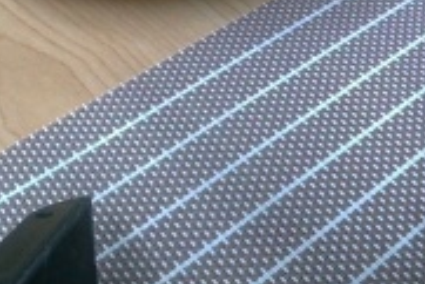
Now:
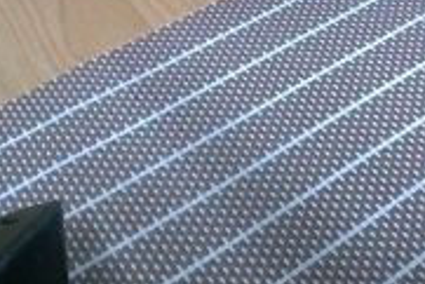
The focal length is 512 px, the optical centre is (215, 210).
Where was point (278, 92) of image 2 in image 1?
[228, 162]
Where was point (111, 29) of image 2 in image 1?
[50, 99]
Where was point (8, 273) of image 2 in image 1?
on the gripper
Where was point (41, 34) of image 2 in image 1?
out of view
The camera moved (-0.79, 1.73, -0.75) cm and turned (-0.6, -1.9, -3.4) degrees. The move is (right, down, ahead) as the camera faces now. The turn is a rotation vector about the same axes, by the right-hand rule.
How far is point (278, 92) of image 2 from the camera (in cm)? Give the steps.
Same point in image 1: (228, 162)
Lens distortion: small
With the camera's turn undone = (228, 162) rotated by (0.6, 1.9, 3.4) degrees = (248, 158)
Shift in y = 158 - 92 = 66 px
Pixels from centre = 158 - 210 = -52 px
Depth = (focal length * move down - pixels from centre * move ahead) / shift = (512 * 1.73 - (-52) * (-0.75)) / 66 = (885.76 - 39) / 66 = 846.76 / 66 = 12.8 cm
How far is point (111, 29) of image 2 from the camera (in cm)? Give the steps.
Same point in image 1: (50, 99)
Lens distortion: small
With the camera's turn undone = (50, 99) rotated by (0.6, 1.9, 3.4) degrees = (75, 85)
Shift in y = 85 - 29 = 56 px
Pixels from centre = 85 - 210 = -125 px
Depth = (focal length * move down - pixels from centre * move ahead) / shift = (512 * 1.73 - (-125) * (-0.75)) / 56 = (885.76 - 93.75) / 56 = 792.01 / 56 = 14.1 cm
